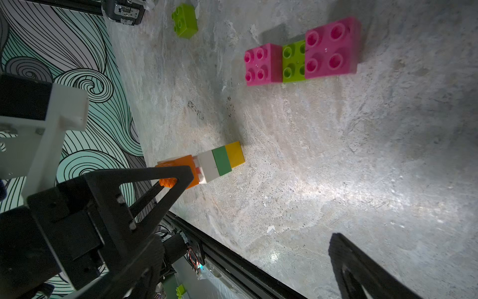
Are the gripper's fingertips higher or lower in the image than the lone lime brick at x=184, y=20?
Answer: Lower
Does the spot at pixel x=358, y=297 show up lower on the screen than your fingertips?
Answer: Yes
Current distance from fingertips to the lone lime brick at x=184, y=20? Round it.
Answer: Approximately 0.28 meters
